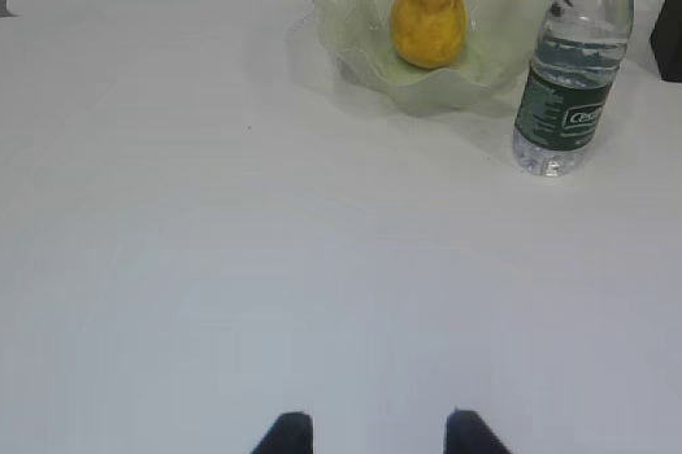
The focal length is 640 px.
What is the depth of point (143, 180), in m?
0.485
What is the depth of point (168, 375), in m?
0.379
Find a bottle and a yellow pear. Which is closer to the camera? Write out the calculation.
Bottle: pixel (583, 35), depth ≈ 41.2 cm
Yellow pear: pixel (428, 26), depth ≈ 54.3 cm
Depths: 41.2 < 54.3
Closer: bottle
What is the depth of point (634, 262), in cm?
44.5
